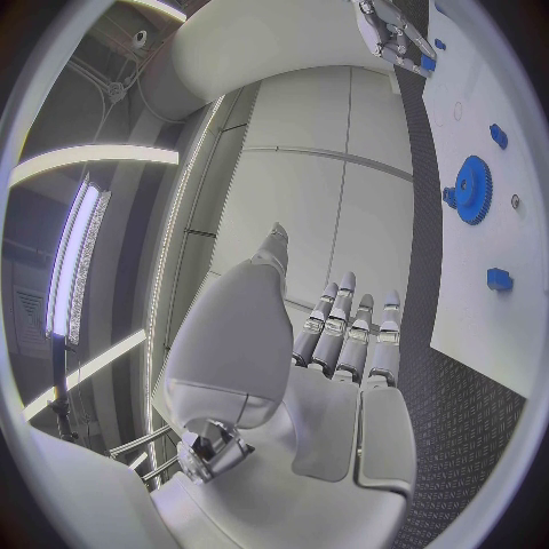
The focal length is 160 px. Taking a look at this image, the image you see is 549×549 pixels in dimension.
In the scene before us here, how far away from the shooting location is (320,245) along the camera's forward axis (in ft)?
2.788

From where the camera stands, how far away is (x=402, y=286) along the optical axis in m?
0.685

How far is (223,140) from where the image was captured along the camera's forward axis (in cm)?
165.2

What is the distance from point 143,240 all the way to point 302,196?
71.86 inches

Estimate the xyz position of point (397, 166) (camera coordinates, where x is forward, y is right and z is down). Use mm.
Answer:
(694, 730, -533)

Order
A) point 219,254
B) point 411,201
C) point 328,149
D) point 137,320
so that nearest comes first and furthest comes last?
point 411,201
point 328,149
point 219,254
point 137,320

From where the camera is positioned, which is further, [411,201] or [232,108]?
[232,108]

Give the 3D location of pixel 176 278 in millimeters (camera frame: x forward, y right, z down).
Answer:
(1637, -1192, 24)

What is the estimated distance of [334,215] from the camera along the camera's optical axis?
32.65 inches

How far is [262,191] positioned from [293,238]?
34.8cm

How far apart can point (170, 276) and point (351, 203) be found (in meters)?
1.831

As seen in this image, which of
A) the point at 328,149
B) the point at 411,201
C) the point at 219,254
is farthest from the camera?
the point at 219,254

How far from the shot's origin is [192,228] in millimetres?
1713

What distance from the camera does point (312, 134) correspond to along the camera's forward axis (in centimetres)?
88.1

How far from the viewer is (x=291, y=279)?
0.898m

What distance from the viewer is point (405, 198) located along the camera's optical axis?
68.3cm

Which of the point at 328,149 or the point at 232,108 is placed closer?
the point at 328,149

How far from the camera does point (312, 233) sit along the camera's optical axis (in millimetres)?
869

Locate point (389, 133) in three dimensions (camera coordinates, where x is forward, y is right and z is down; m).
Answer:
(0.700, 0.733, -0.748)

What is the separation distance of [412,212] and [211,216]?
1.839 meters

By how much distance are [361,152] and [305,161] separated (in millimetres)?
363

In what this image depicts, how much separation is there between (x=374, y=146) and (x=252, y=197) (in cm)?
85.5
